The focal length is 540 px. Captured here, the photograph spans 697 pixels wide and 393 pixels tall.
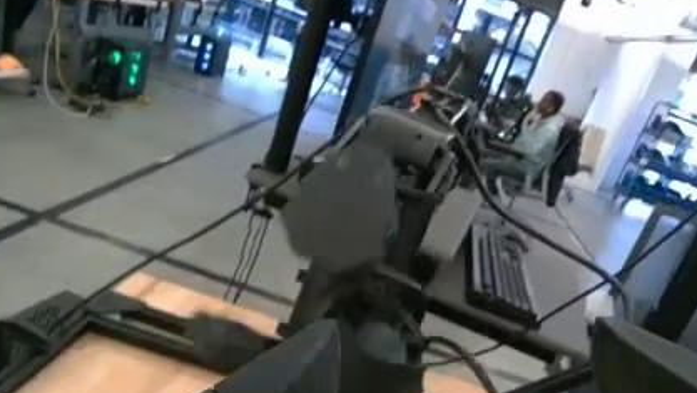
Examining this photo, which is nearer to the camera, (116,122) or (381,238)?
(381,238)

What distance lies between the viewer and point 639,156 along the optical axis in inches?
193.10

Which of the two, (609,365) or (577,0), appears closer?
(609,365)

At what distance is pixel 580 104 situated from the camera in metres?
5.141

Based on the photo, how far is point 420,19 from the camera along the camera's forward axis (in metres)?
1.205

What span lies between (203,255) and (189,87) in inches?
125.62

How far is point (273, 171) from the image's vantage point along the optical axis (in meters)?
1.172

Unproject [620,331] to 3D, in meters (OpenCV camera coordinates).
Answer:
(0.048, 0.024, 0.089)

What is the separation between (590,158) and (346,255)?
523.3 centimetres

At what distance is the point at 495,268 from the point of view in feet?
3.800

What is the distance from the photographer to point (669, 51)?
15.502ft

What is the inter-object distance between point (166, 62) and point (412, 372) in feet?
19.942

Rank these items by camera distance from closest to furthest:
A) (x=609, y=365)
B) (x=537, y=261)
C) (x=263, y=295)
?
1. (x=609, y=365)
2. (x=537, y=261)
3. (x=263, y=295)

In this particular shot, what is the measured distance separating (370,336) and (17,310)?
211.4cm

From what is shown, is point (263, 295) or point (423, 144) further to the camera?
point (263, 295)

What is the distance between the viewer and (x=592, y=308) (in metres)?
1.459

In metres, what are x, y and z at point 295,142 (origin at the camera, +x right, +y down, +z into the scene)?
(-0.110, -0.111, 1.187)

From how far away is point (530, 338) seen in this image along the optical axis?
3.204 feet

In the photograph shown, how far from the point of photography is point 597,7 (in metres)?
4.956

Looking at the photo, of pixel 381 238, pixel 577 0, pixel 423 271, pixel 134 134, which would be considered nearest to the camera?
pixel 381 238

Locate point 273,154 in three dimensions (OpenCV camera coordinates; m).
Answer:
(-0.155, -0.086, 1.182)

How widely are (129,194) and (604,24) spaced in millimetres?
4321

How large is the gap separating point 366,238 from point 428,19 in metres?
1.069
